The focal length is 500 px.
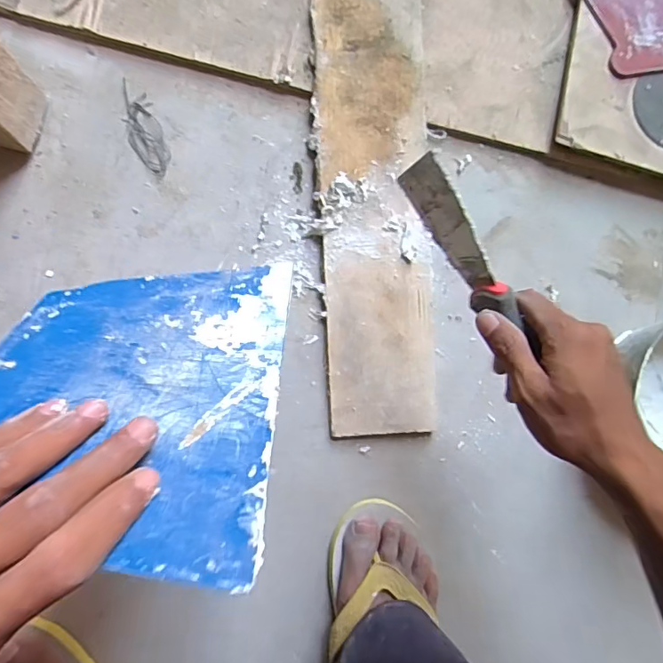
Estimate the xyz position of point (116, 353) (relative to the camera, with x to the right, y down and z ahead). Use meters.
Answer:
(-0.110, 0.011, 0.259)

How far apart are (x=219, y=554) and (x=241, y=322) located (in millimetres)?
139

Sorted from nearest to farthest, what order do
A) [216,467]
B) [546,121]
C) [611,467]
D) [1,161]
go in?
[216,467] → [611,467] → [1,161] → [546,121]

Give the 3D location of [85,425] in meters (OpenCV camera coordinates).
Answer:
(-0.100, 0.038, 0.206)

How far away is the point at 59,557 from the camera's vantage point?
0.516 feet

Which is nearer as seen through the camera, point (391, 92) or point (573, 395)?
point (573, 395)

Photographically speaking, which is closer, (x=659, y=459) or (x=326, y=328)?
(x=659, y=459)

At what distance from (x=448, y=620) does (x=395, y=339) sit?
304 mm

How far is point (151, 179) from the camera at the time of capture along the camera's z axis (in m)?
0.464

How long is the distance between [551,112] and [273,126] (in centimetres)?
28.5

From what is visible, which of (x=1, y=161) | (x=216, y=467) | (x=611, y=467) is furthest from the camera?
(x=1, y=161)

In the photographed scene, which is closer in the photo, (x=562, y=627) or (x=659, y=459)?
(x=659, y=459)

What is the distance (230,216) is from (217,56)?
14.9 cm

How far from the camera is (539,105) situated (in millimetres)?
509

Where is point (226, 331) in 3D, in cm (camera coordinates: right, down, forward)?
(-5.8, 0.0, 27.6)

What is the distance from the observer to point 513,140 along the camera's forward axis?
20.02 inches

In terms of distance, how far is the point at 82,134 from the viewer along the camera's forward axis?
456mm

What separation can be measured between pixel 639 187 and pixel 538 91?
0.151 meters

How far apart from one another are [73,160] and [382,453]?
39.3cm

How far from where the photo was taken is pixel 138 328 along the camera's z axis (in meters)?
0.278

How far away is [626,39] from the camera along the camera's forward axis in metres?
0.510

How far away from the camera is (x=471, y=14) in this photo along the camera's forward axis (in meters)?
0.503

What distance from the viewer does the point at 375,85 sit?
479 millimetres
